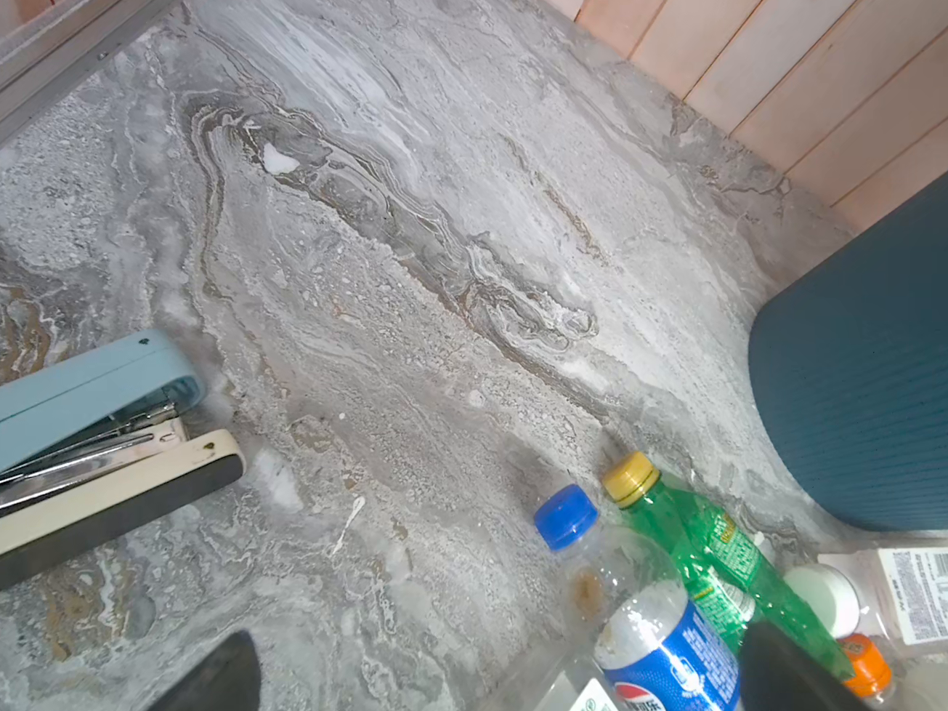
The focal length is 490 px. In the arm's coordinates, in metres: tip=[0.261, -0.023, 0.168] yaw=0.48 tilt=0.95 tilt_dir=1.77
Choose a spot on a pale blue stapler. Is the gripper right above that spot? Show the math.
Pale blue stapler: at (27, 475)
Spot straight below the gripper: (370, 634)
Error right in the image ≈ -0.134 m
Error up in the image ≈ 0.052 m
Image right, in the arm's axes = (cos(yaw), sin(yaw)) = (cos(0.48), sin(0.48)) = (0.887, 0.462)
Image up, in the arm's axes = (-sin(yaw), cos(yaw)) = (-0.462, 0.887)
Move = error right × image right + error up × image up = -0.134 × (0.887, 0.462) + 0.052 × (-0.462, 0.887) = (-0.143, -0.016) m
Goal = tip + move = (0.261, -0.023) + (-0.143, -0.016) = (0.118, -0.039) m
Length of the move = √((-0.143)² + (-0.016)²) = 0.144 m
Lined up (within 0.02 m)? 0.144 ≥ 0.02, so no
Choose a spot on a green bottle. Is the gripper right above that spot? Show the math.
Green bottle: at (739, 589)
Spot straight below the gripper: (370, 634)
Error right in the image ≈ 0.185 m
Error up in the image ≈ 0.018 m
Image right, in the arm's axes = (cos(yaw), sin(yaw)) = (cos(0.48), sin(0.48)) = (0.887, 0.462)
Image up, in the arm's axes = (-sin(yaw), cos(yaw)) = (-0.462, 0.887)
Move = error right × image right + error up × image up = 0.185 × (0.887, 0.462) + 0.018 × (-0.462, 0.887) = (0.156, 0.101) m
Goal = tip + move = (0.261, -0.023) + (0.156, 0.101) = (0.417, 0.078) m
Length of the move = √(0.156² + 0.101²) = 0.186 m
Lined up (within 0.02 m)? 0.186 ≥ 0.02, so no
